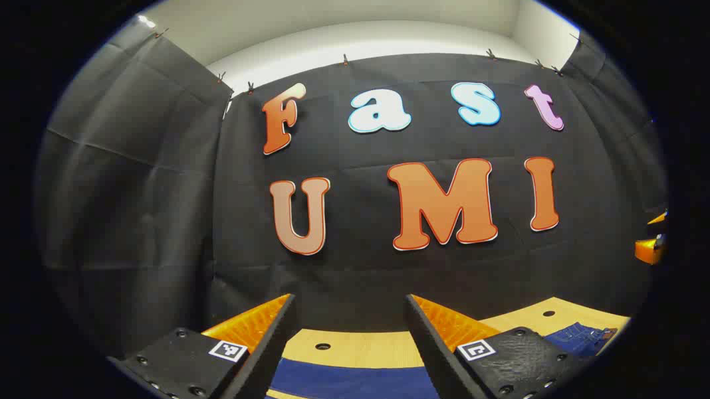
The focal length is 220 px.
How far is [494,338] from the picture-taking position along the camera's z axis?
58 mm

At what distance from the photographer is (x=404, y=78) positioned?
2.581ft

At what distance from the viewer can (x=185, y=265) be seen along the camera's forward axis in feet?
2.029

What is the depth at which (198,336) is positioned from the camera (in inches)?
2.19

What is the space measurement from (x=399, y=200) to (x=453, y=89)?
23.93 inches

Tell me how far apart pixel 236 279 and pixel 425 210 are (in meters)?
0.886

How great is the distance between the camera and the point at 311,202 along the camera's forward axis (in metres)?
0.820

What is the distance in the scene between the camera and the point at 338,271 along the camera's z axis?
77.5 cm

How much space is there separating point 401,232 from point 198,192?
34.70 inches

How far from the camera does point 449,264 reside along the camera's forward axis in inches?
27.02

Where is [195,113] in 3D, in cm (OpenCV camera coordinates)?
(-79.2, -50.3, 76.3)

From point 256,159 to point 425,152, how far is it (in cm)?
73.9

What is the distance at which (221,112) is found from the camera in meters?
0.949

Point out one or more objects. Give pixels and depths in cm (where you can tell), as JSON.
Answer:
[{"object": "dark blue denim jeans", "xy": [356, 382]}, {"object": "light wooden bench", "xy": [359, 348], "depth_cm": 61.4}]

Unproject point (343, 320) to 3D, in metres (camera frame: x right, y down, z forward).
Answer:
(-0.046, 0.577, 0.756)

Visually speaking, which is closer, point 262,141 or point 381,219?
point 381,219

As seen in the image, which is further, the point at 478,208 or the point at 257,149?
the point at 257,149
